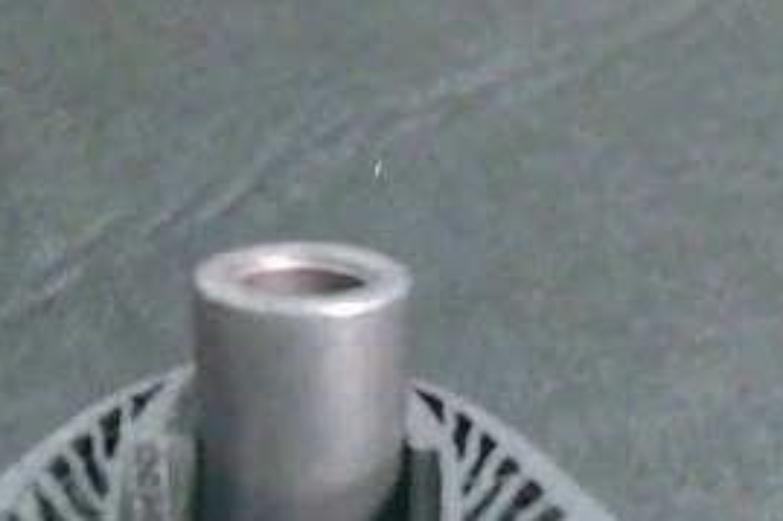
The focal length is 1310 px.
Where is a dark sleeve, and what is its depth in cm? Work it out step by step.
Pixel: (298, 382)
Edges: (197, 463), (406, 465)
Size in pixels = sqrt((406 - 197)^2 + (465 - 463)^2) = 209 px
Actual size ≈ 1.9 cm
Depth = focal length * actual size / size in pixels = 1310 * 1.9 / 209 = 11.9 cm
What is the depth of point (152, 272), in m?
0.273
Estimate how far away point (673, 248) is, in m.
0.288
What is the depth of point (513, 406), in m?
0.261
